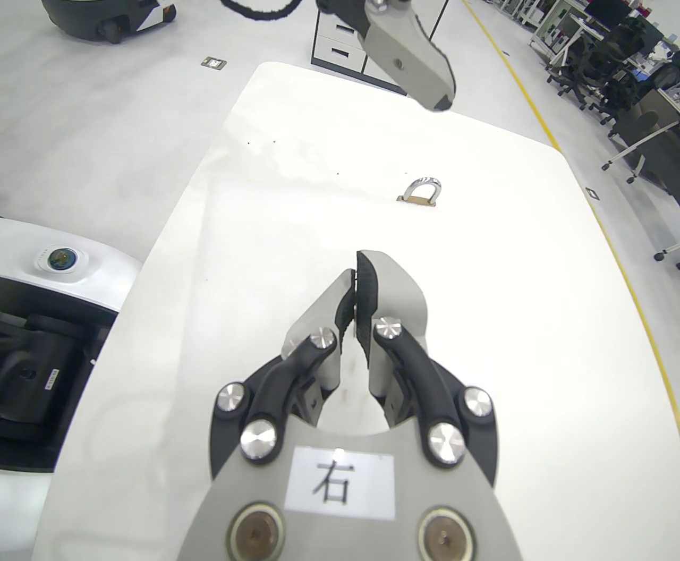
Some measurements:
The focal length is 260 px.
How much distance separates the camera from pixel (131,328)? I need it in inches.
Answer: 7.4 inches
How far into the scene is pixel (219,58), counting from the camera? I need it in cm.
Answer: 159.1 centimetres
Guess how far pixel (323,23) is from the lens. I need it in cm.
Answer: 170.9 centimetres
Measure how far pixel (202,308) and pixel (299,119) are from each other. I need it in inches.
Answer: 11.6 inches
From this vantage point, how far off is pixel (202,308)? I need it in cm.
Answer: 20.6 centimetres
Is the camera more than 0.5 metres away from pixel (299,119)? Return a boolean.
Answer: false
